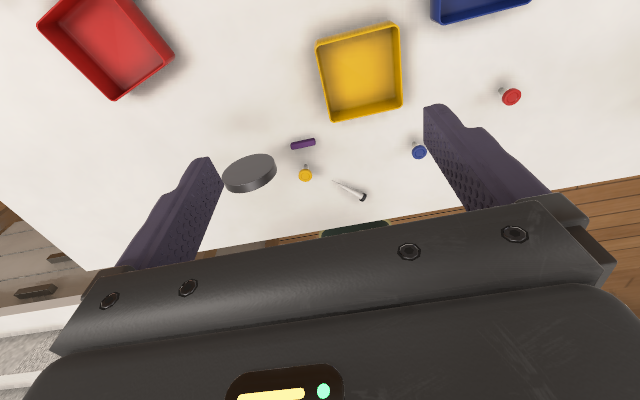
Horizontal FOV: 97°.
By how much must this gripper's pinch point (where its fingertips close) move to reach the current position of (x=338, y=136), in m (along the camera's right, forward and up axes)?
(0.043, 0.474, 0.112)

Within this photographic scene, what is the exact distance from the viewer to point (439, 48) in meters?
0.52

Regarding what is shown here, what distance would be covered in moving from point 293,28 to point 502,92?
0.41 meters

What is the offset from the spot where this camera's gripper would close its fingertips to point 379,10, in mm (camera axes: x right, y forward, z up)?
(102, 329, 291)

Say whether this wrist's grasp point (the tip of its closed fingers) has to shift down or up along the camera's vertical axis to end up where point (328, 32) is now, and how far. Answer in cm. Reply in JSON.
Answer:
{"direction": "up", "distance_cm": 26.6}

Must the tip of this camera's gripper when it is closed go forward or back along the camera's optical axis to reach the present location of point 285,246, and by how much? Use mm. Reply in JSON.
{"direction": "back", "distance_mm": 81}

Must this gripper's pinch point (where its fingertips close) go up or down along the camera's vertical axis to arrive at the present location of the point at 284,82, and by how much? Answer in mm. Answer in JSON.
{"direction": "up", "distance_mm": 200}

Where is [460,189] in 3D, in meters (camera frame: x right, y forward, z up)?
(0.054, 0.109, 0.004)

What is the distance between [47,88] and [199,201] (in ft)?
2.18

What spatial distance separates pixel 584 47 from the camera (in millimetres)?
520

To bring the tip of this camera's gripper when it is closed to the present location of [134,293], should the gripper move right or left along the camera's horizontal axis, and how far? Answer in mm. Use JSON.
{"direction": "left", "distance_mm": 42}

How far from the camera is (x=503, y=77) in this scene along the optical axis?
1.807ft

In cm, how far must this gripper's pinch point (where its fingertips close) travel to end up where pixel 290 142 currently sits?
49.6

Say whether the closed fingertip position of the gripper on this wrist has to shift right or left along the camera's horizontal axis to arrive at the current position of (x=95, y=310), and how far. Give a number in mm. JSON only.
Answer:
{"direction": "left", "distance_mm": 51}

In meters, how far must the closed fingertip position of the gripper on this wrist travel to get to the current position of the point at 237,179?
0.37

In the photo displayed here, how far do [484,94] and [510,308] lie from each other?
0.65 meters

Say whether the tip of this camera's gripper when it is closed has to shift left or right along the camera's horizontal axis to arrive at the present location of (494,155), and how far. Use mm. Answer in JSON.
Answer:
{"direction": "right", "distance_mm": 61}

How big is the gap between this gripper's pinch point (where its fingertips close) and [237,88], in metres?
0.48

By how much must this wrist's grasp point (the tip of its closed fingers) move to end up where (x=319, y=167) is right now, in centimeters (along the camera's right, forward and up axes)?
(0.1, 52.4, 5.0)

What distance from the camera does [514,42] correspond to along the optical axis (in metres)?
0.51
